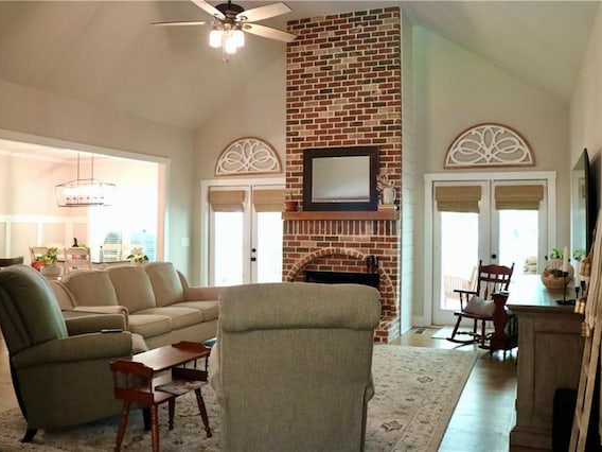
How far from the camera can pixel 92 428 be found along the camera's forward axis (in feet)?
11.9

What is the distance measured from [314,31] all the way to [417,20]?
4.20ft

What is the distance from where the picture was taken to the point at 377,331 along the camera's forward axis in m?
6.28

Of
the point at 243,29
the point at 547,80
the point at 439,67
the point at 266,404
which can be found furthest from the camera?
the point at 439,67

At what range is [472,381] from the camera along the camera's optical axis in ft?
15.5

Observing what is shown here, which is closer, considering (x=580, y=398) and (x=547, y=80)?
(x=580, y=398)

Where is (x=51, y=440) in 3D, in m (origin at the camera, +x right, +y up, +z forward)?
(-1.51, -1.30, 3.41)

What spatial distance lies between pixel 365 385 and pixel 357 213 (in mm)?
3873

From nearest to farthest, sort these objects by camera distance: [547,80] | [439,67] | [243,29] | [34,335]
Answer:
[34,335] → [243,29] → [547,80] → [439,67]

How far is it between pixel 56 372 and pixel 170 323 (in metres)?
1.80

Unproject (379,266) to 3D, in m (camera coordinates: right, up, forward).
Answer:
(0.94, -0.48, 6.58)

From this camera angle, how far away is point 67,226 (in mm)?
10725

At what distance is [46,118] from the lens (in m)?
6.19

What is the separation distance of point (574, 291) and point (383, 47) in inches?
149

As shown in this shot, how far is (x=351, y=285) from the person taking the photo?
2736 mm

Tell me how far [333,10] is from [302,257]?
303 centimetres

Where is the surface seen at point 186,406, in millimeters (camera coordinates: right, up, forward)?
(-830, -1306, 4043)

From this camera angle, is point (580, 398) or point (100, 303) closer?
point (580, 398)

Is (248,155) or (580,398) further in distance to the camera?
(248,155)

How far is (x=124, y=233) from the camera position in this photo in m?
10.3

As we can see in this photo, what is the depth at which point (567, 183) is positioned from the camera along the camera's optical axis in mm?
6554

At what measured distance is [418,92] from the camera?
721 cm

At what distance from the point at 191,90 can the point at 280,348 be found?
5713mm
